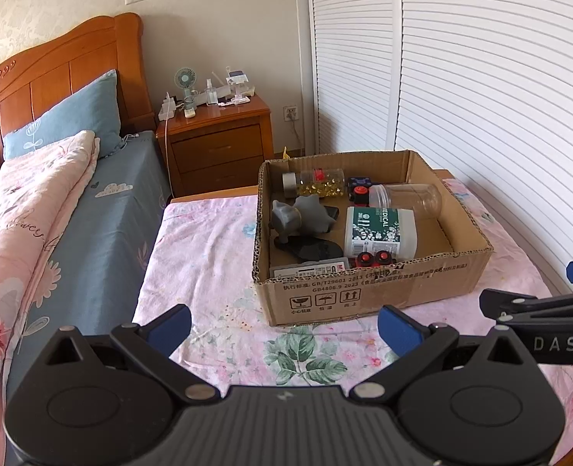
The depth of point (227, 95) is 1242 millimetres.
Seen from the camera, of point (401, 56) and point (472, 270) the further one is point (401, 56).
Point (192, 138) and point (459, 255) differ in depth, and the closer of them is point (459, 255).
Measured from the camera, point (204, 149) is 1124 millimetres away.
